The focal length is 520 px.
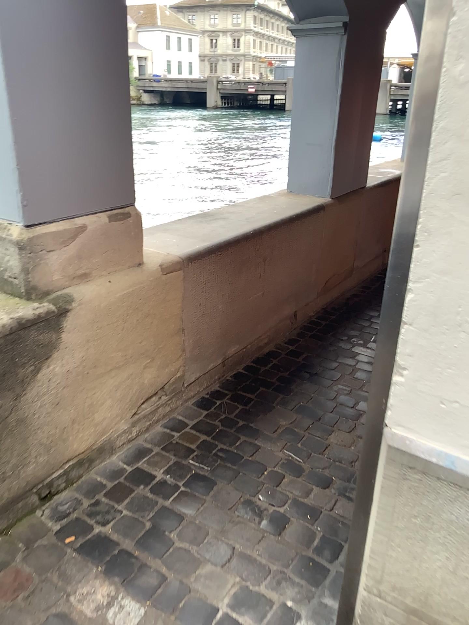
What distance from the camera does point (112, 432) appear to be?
200 cm

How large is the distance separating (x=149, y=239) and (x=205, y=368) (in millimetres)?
650

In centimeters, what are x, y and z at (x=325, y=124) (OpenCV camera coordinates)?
(54, -107, 306)

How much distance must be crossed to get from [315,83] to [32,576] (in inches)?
108

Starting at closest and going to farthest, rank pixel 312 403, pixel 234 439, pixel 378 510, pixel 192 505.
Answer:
pixel 378 510 < pixel 192 505 < pixel 234 439 < pixel 312 403

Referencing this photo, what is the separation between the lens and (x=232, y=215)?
2.70 m

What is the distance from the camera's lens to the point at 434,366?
88 cm

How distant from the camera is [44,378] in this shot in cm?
163

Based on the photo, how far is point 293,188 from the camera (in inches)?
129

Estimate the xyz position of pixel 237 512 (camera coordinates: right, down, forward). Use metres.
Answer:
(0.01, 0.68, 1.72)

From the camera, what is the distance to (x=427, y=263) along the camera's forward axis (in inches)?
33.3

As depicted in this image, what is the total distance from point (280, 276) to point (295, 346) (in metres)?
0.41

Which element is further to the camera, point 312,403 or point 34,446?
point 312,403

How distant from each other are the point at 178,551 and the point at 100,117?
138 centimetres

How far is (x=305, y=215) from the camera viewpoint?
9.38 feet

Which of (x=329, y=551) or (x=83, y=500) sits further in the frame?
(x=83, y=500)

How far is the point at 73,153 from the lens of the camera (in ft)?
5.33

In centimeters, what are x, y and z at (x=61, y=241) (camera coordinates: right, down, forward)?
(-55, -20, 166)

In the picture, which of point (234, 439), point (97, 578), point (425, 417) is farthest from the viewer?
point (234, 439)

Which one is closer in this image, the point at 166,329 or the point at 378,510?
the point at 378,510

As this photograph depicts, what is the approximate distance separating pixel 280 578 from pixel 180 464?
59cm

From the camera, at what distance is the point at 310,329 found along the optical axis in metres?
3.09

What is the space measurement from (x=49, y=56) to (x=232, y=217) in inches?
51.8
